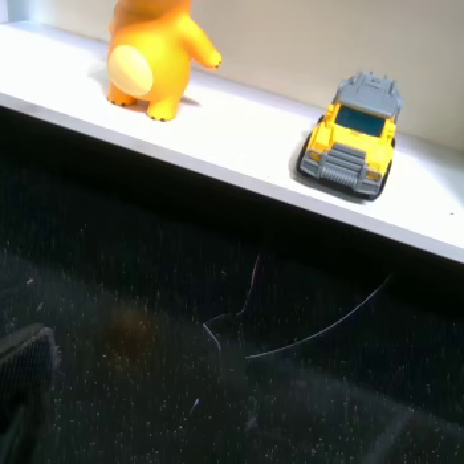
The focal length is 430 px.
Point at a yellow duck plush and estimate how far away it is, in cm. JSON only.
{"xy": [161, 40], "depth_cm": 31.6}
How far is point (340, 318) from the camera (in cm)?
34.1
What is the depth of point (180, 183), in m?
0.458
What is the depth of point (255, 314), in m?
0.326
